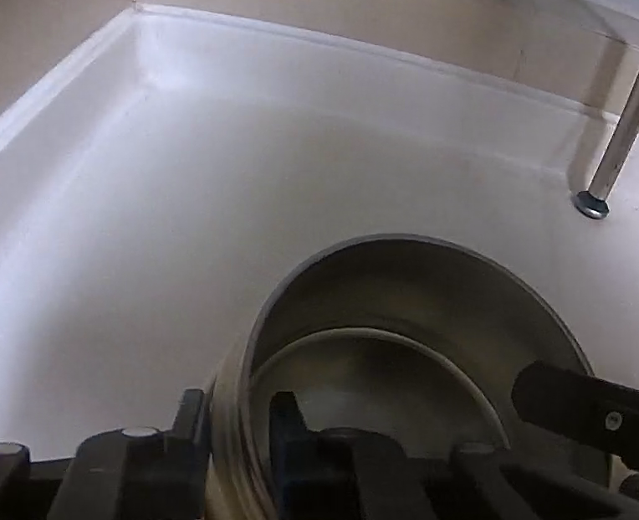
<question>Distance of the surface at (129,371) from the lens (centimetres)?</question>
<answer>27 centimetres</answer>
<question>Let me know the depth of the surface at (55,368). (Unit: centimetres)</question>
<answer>27 centimetres</answer>
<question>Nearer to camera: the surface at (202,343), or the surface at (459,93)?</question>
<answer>the surface at (202,343)</answer>
